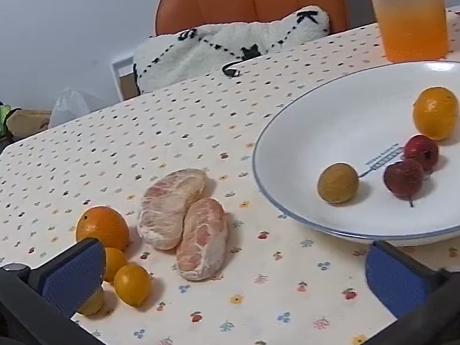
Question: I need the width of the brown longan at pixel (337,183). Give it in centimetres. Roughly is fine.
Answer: 3 cm

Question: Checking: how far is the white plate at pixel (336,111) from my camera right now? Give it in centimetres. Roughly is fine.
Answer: 35 cm

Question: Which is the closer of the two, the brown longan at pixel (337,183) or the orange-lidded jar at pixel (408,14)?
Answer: the brown longan

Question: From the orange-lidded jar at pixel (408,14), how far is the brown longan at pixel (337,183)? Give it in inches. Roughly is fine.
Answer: 9 in

